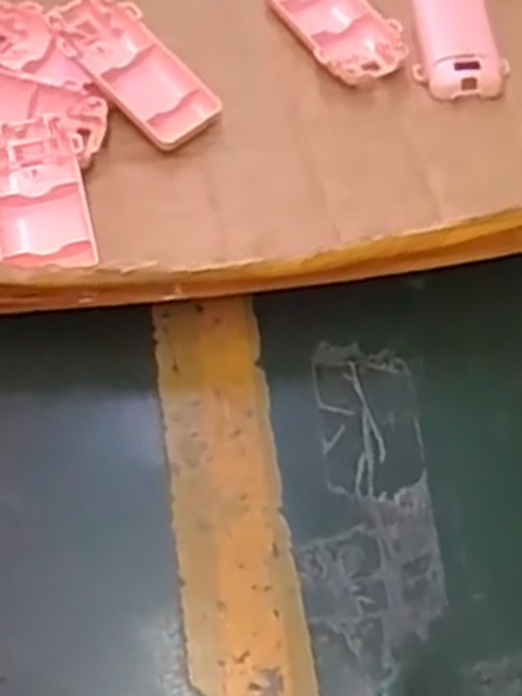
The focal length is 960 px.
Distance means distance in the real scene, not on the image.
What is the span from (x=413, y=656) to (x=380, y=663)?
0.01m

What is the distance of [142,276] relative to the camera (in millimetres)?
417

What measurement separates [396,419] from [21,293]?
0.18 metres

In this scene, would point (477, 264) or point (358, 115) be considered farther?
point (358, 115)

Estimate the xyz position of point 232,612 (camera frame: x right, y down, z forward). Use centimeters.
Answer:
(-1.2, 10.9, 39.1)

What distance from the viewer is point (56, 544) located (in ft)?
1.34

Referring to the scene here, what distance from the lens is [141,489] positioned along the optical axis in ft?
1.37

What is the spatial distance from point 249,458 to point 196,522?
0.125 feet

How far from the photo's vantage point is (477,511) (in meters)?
0.41

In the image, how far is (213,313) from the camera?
46.2cm

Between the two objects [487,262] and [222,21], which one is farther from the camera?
[222,21]

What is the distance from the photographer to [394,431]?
43.6 cm

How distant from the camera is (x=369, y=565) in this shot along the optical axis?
0.40 meters

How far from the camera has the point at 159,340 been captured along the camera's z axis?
0.46 metres

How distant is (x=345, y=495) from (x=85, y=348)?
0.464ft

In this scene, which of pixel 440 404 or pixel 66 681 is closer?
pixel 66 681

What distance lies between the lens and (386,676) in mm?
375

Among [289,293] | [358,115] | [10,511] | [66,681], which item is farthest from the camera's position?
[358,115]

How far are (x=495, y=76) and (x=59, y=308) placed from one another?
26.9cm

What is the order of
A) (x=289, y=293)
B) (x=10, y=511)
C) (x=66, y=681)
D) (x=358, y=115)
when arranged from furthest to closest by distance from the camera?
(x=358, y=115) → (x=289, y=293) → (x=10, y=511) → (x=66, y=681)

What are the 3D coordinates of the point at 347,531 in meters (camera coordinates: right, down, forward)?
(0.037, 0.079, 0.408)

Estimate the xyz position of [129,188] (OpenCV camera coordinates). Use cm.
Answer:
(-6.7, -8.1, 50.2)

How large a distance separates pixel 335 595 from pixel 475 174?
24.0 centimetres
